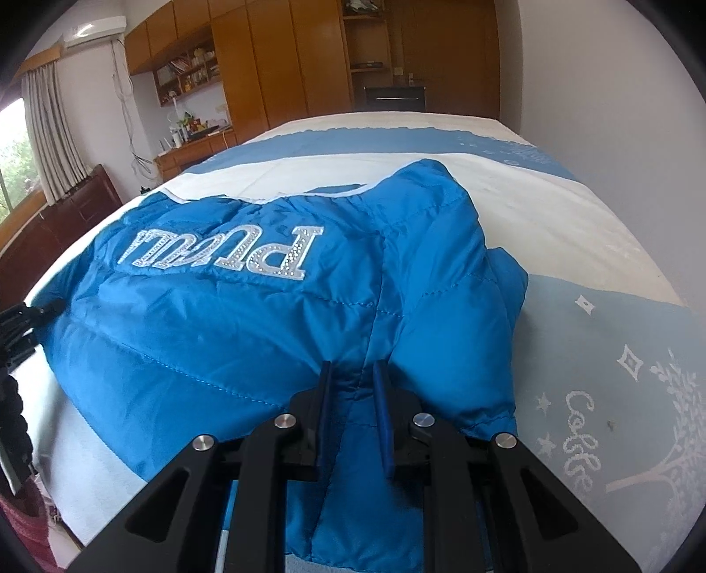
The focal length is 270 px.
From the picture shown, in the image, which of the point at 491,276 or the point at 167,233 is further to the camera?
the point at 167,233

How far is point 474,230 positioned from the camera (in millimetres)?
134

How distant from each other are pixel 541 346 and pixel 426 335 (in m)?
0.09

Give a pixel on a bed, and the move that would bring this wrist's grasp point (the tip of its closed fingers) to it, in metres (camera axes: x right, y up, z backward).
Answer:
[574,229], offset (0.255, 0.115, -0.099)

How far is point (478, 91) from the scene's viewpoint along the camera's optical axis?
1.60m

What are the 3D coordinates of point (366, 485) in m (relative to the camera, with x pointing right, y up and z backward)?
(0.005, -0.068, -0.082)

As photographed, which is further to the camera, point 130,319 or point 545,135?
point 545,135

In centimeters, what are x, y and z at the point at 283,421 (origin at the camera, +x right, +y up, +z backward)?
(-2.1, -3.7, -7.4)

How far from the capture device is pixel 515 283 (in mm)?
128

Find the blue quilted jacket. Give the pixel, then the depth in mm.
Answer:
(247, 309), 130 mm

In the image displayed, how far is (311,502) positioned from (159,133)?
3.14 metres

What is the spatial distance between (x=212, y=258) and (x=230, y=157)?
61.8cm

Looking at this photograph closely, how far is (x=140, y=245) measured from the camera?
20.0 cm

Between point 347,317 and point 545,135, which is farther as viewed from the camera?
point 545,135

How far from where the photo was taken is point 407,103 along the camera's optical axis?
4.571 feet

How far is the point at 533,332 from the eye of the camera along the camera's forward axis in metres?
0.14

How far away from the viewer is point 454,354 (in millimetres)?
99

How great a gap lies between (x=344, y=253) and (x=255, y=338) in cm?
6.8

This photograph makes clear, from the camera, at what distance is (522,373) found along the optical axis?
0.406 feet
